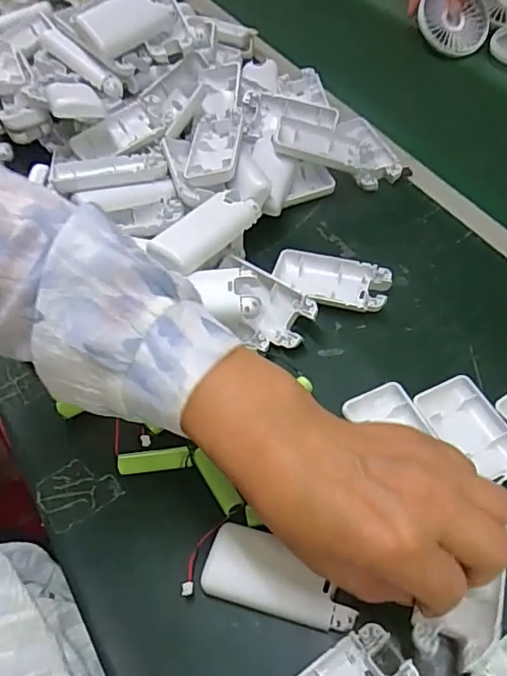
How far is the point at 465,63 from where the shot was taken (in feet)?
2.283

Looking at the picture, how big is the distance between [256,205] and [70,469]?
0.247m

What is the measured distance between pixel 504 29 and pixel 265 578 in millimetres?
712

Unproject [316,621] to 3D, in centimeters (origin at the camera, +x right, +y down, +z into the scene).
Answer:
(3.6, 16.3, 29.0)

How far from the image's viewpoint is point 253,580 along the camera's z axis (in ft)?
1.006

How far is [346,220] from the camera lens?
0.509 m

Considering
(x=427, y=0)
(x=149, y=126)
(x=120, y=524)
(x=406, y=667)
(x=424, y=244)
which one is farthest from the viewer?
(x=427, y=0)

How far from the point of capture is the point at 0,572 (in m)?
0.244

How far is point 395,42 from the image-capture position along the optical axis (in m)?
0.754

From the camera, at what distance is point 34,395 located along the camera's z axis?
42.6 centimetres

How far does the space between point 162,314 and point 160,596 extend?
0.177 meters

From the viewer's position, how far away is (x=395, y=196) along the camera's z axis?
1.736ft

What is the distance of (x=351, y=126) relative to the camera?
0.568m

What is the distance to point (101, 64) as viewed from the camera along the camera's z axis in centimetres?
55.6

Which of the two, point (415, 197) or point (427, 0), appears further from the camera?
point (427, 0)

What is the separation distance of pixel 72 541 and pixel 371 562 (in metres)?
0.215

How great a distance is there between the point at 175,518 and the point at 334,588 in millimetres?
116

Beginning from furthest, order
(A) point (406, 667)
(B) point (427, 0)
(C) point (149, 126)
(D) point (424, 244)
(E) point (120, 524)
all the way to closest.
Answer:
(B) point (427, 0) → (C) point (149, 126) → (D) point (424, 244) → (E) point (120, 524) → (A) point (406, 667)

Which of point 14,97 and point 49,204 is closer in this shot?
point 49,204

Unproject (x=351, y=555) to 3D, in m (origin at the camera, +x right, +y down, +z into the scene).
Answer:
(0.044, 0.097, 0.227)

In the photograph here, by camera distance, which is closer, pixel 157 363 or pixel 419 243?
pixel 157 363

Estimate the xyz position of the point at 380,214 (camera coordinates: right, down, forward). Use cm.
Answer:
(11.8, -11.1, 51.0)

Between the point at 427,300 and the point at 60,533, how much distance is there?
323 mm
